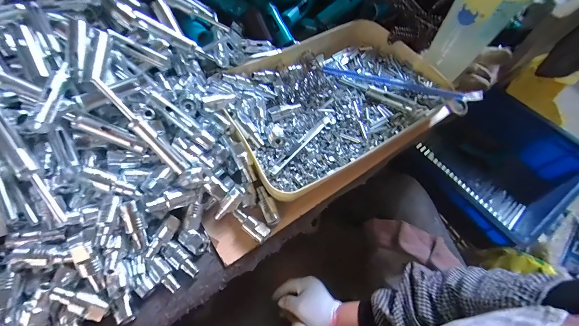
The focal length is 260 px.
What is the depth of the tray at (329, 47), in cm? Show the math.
Opposite edges: (251, 160), (445, 77)
Real size ≈ 32.6 cm
Size in the image = √((445 - 251)² + (160 - 77)²) = 211 px
Distance from the camera = focal length × real size / size in the image = 260 × 32.6 / 211 = 40.2 cm
